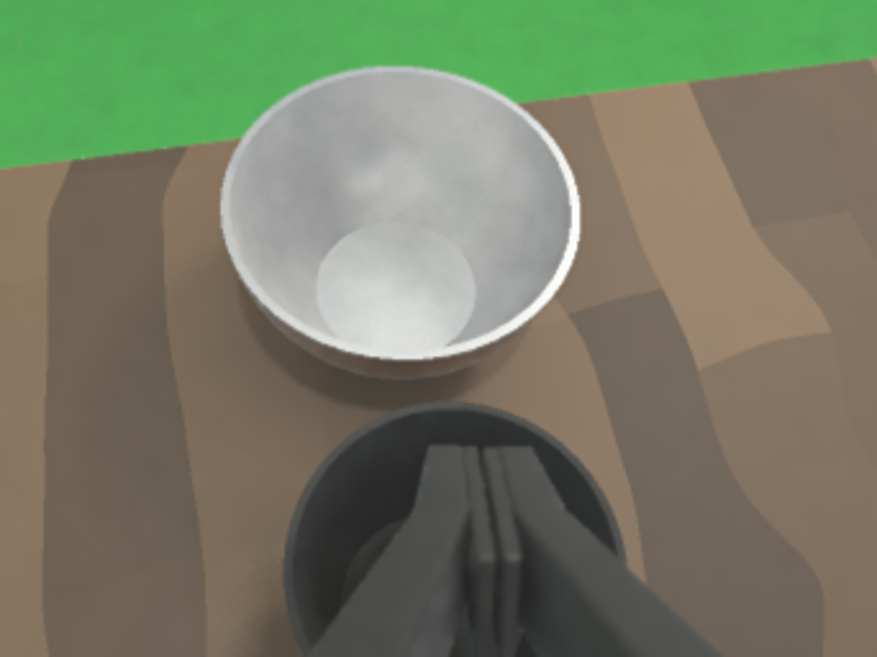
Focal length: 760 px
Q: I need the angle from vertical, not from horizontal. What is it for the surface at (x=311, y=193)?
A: 30 degrees
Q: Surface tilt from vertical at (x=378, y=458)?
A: 3 degrees
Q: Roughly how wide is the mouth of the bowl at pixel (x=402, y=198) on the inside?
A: 11 cm
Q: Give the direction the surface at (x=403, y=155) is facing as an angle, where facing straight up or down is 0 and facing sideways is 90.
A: 63 degrees
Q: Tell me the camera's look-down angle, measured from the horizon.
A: 61 degrees
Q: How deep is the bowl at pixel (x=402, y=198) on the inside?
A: 5 cm
